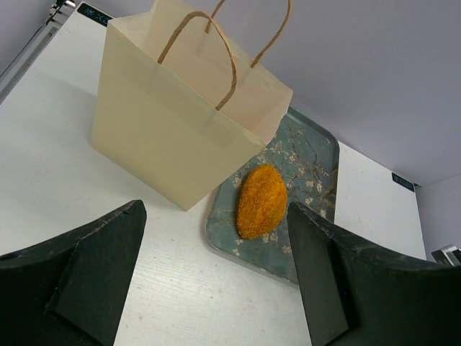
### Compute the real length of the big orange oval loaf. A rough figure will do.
approximately 0.15 m

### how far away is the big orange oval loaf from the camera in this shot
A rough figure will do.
approximately 0.56 m

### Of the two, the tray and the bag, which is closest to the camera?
the bag

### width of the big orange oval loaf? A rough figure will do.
approximately 0.10 m

